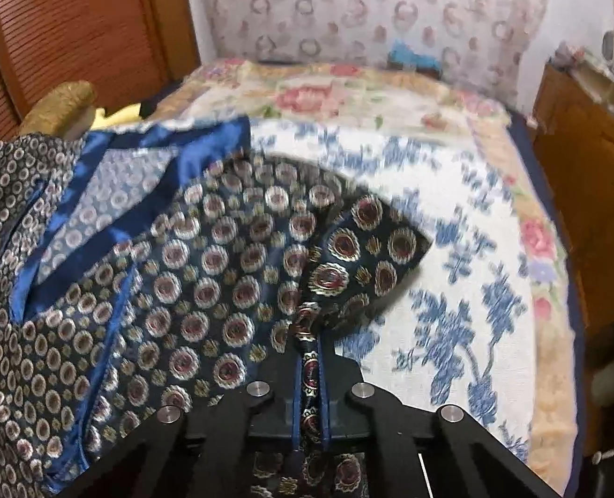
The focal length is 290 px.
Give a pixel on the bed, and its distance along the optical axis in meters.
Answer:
(469, 275), 0.147 meters

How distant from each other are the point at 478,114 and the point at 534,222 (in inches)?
22.37

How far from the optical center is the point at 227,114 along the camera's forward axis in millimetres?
870

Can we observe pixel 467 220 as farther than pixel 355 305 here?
Yes

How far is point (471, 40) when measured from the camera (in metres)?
1.180

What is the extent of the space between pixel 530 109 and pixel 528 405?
2094mm

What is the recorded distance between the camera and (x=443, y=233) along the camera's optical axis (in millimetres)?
166

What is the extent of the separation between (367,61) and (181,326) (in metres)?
1.972

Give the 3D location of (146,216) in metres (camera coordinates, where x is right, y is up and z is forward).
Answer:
(-0.117, 0.025, 0.187)

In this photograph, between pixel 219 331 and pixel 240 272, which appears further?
pixel 240 272

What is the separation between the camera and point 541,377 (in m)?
0.319

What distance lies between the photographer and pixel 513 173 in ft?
2.102

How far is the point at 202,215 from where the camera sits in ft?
0.575

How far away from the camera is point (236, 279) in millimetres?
150

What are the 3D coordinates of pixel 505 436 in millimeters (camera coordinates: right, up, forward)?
(95, -88, 90)

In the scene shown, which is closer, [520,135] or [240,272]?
[240,272]

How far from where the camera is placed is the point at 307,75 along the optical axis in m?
1.063

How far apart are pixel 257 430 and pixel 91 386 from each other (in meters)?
0.121
